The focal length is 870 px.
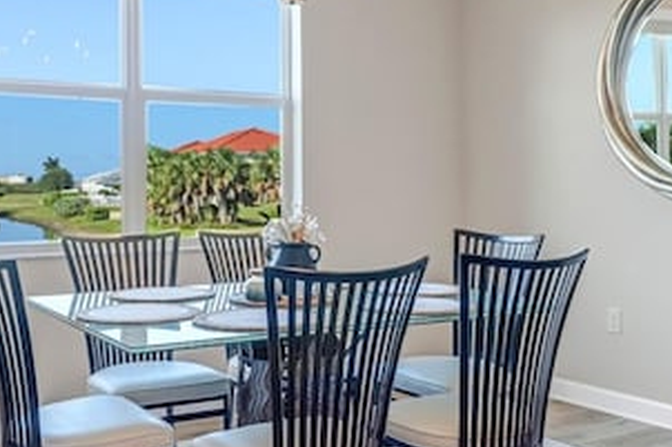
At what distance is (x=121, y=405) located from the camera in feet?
8.32

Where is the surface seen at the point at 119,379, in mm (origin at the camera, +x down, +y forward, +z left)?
(540, 2975, 753)

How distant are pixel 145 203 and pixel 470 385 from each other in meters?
2.27

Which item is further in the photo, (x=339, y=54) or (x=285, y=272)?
(x=339, y=54)

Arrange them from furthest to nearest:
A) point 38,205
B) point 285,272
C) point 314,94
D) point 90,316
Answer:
point 314,94
point 38,205
point 90,316
point 285,272

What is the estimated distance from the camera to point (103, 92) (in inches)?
159

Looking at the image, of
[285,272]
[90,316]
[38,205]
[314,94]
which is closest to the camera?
[285,272]

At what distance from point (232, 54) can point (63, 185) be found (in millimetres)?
1119

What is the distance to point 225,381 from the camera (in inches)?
118

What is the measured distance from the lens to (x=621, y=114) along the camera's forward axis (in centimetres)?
418

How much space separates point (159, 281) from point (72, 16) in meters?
1.38

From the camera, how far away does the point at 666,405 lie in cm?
407

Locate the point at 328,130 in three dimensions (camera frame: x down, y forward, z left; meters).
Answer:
(-0.50, 4.67, 0.04)

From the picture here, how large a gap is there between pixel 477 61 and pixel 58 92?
2385 mm

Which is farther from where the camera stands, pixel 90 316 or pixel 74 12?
pixel 74 12

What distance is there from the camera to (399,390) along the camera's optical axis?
307 cm

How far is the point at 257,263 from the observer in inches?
143

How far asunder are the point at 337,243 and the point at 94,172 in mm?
1353

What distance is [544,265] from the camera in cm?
230

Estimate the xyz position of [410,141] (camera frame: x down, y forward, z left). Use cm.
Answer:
(-47, 497, -42)

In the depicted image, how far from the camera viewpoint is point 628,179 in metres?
4.23

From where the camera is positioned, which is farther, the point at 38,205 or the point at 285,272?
the point at 38,205

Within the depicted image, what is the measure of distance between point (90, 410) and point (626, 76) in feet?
9.71
